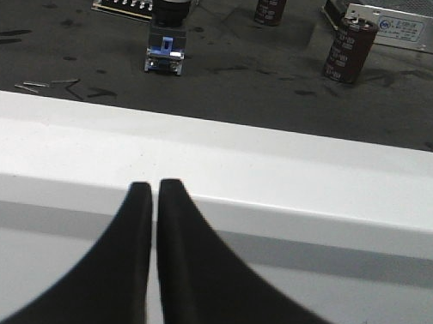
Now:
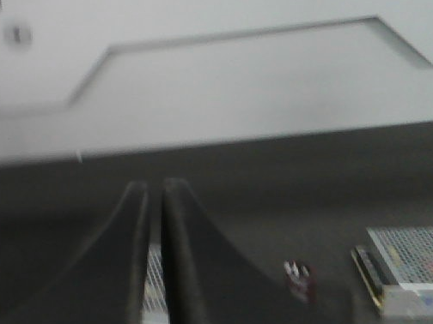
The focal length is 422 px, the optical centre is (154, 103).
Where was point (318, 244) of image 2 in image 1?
[291, 2]
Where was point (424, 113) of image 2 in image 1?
out of view
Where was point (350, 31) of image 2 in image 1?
out of view
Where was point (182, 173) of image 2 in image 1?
out of view
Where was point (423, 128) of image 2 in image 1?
out of view
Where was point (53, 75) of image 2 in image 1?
out of view
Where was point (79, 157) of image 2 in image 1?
out of view
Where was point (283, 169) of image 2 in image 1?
out of view
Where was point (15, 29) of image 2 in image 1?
out of view
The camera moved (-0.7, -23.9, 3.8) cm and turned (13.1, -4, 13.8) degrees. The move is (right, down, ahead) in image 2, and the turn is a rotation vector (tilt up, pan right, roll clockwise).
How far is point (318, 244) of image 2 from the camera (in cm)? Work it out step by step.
In image 1: (291, 2)
Lens distortion: small
Without the rotation = (291, 2) rotated by (-13.1, 4, -13.8) degrees = (302, 66)
Disparity in y = 66 − 244 = -178 px
Pixels from centre = 66 − 103 = -37 px
Depth = (focal length × move down − pixels from centre × move ahead) ÷ disparity = (422 × (-23.9) − (-37) × 3.8) ÷ (-178) = (-10085.8 − (-140.6)) ÷ (-178) = -9945.2 ÷ (-178) = 55.9 cm
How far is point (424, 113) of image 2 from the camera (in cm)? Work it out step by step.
In image 1: out of view, so can't triangulate
Depth by eye ≈ 89.9 cm
